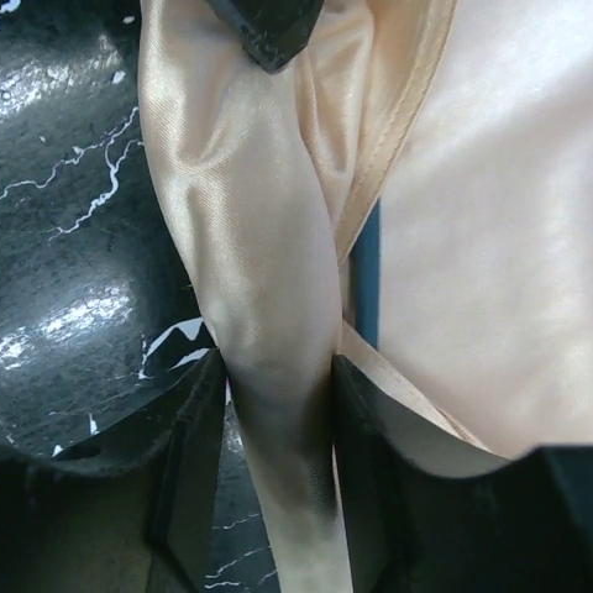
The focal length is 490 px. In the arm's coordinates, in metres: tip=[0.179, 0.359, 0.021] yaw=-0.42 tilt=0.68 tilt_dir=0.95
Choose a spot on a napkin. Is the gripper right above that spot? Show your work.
Napkin: at (266, 309)
Spot straight below the gripper: (277, 364)
Gap right in the image ≈ -0.005 m
Gap up in the image ≈ 0.021 m
Image right, in the arm's axes = (cos(yaw), sin(yaw)) = (cos(-0.42), sin(-0.42)) = (0.913, -0.408)
Image up, in the arm's axes = (-sin(yaw), cos(yaw)) = (0.408, 0.913)
Move = gap right · image right + gap up · image up = -0.005 · (0.913, -0.408) + 0.021 · (0.408, 0.913) = (0.004, 0.021) m
Target = tip + move = (0.179, 0.359) + (0.004, 0.021) = (0.183, 0.380) m
Distance to move = √(0.004² + 0.021²) = 0.021 m
Lined up (within 0.02 m)? 0.021 ≥ 0.02, so no
